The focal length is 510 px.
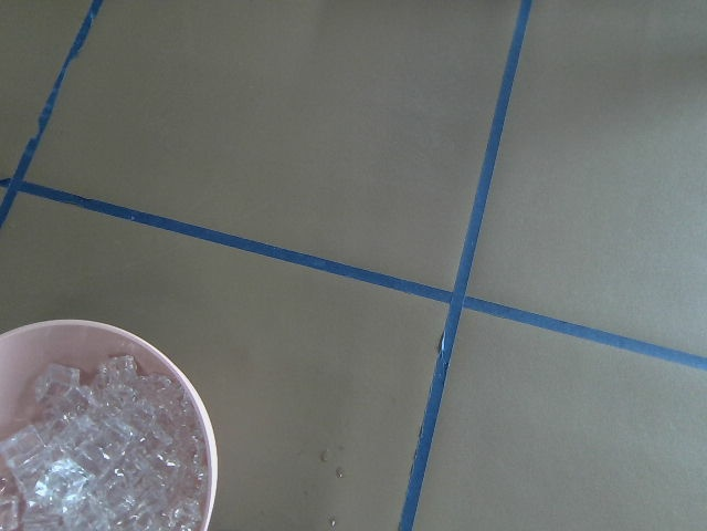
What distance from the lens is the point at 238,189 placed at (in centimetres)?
45.3

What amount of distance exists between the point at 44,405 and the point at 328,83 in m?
0.355

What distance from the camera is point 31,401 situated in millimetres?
379

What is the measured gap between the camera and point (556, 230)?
0.444 metres

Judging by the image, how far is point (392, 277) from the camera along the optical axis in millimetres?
435

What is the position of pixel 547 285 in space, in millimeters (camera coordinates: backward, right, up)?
(-433, 163, -19)

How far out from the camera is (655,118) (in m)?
0.467

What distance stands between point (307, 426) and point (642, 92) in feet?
1.394

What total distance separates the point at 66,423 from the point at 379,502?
23.9cm

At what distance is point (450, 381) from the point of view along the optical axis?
0.416 meters

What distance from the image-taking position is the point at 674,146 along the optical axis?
0.461m

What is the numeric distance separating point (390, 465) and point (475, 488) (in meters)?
0.068

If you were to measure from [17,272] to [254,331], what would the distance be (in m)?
0.212

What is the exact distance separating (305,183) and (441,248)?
133 millimetres

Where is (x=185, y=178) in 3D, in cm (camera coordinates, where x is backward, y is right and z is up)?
(-45.5, -15.1, 7.6)

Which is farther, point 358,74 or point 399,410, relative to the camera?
point 358,74

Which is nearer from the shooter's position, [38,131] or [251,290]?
[251,290]

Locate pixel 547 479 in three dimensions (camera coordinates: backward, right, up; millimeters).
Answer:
(-400, 151, -169)

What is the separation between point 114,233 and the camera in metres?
0.444

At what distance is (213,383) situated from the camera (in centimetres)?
41.5
